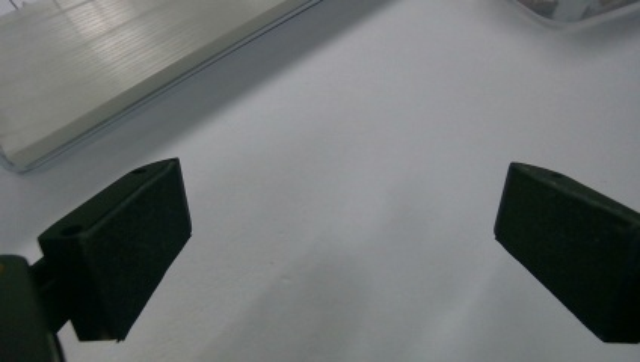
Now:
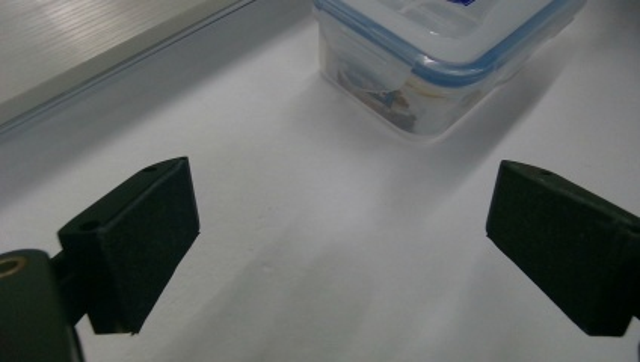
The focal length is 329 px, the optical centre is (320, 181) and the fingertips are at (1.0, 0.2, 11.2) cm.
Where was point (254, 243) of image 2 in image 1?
[274, 256]
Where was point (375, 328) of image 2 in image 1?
[385, 338]
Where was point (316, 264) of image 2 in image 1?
[332, 275]
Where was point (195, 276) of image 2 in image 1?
[221, 287]
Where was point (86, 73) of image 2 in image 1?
[127, 100]
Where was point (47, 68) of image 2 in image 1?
[93, 98]
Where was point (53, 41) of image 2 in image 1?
[98, 73]
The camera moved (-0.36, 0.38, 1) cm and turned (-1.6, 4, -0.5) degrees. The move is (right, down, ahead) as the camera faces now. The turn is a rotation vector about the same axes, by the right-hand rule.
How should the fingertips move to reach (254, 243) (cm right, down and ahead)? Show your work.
Same point in image 1: (274, 256)
Lens distortion: small
With the camera's turn undone = (274, 256) rotated by (1.6, -4, 0.5) degrees = (250, 247)
Parallax in x = 250 - 254 = -4 px, too small to triangulate
Depth by eye ≈ 13.6 cm
Right of the camera = (x - centre x) · depth / focal length = (254 - 320) · 13.6 / 329 = -2.7 cm
Down from the camera = (y - centre y) · depth / focal length = (243 - 181) · 13.6 / 329 = 2.6 cm
From the fingertips = (right, down, depth) - fingertips = (-2.7, 2.6, 13.6) - (1.0, 0.2, 11.2) = (-3.7, 2.4, 2.4) cm
Would closing now pinch that exact spot? no
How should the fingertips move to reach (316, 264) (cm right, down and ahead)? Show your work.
Same point in image 1: (332, 275)
Lens distortion: small
With the camera's turn undone = (332, 275) rotated by (1.6, -4, 0.5) degrees = (308, 265)
Parallax in x = 308 - 316 = -8 px, too small to triangulate
Depth by eye ≈ 13.2 cm
Right of the camera = (x - centre x) · depth / focal length = (316 - 320) · 13.2 / 329 = -0.2 cm
Down from the camera = (y - centre y) · depth / focal length = (264 - 181) · 13.2 / 329 = 3.3 cm
From the fingertips = (right, down, depth) - fingertips = (-0.2, 3.3, 13.2) - (1.0, 0.2, 11.2) = (-1.2, 3.1, 2.0) cm
Would closing now pinch that exact spot? no
